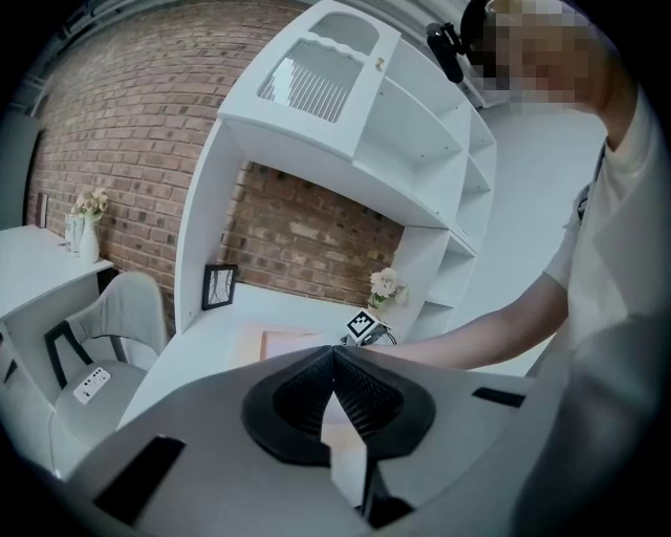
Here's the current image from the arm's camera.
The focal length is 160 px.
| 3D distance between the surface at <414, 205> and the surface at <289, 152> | 0.365 m. |
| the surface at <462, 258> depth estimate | 0.626 m. |
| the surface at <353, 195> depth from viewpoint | 0.531 m. |
